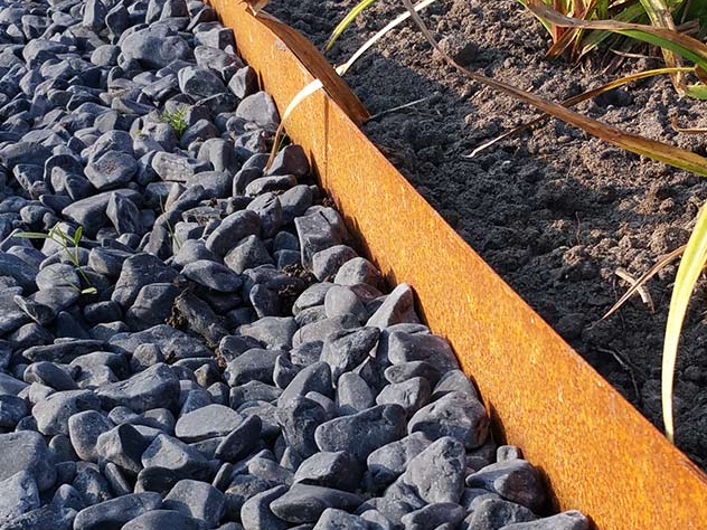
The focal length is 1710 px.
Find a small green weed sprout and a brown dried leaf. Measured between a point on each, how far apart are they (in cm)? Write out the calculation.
Small green weed sprout: pixel (66, 249), depth ~ 87.7 cm
Brown dried leaf: pixel (577, 117), depth ~ 72.5 cm
Gap in the image plane ~ 25.5 cm
Depth gap = 87.7 - 72.5 = 15.2 cm
Straight-line distance = sqrt(gap in the image plane**2 + depth gap**2) = sqrt(25.5**2 + 15.2**2) = 29.7 cm
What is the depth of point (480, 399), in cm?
76.4
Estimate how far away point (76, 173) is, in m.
0.965
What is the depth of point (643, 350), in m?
0.744
